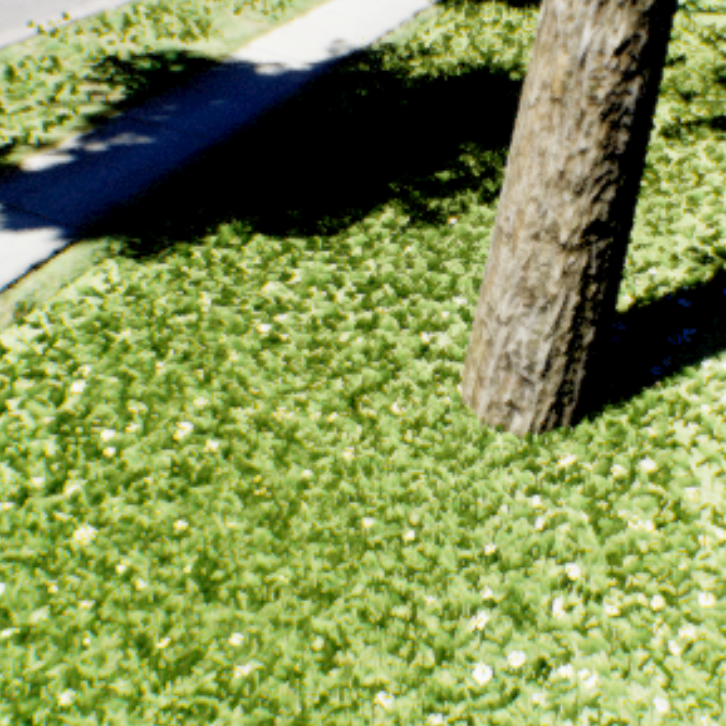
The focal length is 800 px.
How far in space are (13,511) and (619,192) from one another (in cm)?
355

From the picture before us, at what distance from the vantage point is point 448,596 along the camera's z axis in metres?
4.07

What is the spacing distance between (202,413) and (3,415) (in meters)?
1.12

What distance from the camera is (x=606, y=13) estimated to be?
3135 mm

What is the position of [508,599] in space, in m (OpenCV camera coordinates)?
(0.72, 1.11, 3.95)

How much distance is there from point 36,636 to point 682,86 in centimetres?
812

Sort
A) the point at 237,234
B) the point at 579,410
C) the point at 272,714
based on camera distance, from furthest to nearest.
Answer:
the point at 237,234 > the point at 579,410 > the point at 272,714

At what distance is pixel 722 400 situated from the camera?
4789mm

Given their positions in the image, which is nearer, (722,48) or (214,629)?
(214,629)

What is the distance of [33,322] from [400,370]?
2521mm

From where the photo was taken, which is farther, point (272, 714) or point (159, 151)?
point (159, 151)

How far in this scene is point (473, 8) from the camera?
11221 millimetres

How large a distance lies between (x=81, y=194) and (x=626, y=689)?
574 centimetres

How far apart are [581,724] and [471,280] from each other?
10.9 ft

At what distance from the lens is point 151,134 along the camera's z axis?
7.96 meters

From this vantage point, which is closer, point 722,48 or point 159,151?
point 159,151

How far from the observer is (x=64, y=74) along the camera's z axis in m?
8.79

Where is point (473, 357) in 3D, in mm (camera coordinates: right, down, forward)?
(685, -43, 4815)

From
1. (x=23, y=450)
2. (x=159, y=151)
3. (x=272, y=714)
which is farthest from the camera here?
(x=159, y=151)

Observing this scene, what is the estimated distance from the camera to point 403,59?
9.66m

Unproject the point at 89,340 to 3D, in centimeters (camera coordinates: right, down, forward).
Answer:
(-176, -19, 577)

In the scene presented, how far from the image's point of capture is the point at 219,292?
239 inches

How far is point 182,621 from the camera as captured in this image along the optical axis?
161 inches
